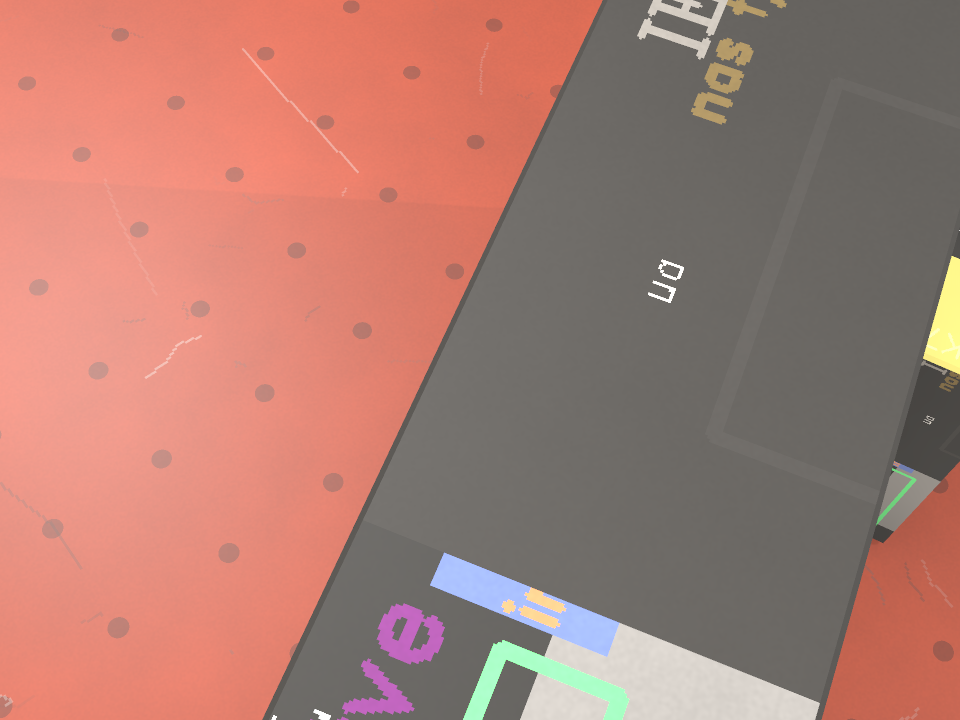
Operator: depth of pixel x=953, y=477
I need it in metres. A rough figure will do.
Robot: 0.33
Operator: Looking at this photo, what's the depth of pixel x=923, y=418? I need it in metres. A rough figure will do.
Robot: 0.27
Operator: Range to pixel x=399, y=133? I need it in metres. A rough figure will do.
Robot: 0.37
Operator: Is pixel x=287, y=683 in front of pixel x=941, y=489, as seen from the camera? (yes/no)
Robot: yes
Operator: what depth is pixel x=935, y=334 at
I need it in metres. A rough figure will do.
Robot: 0.25
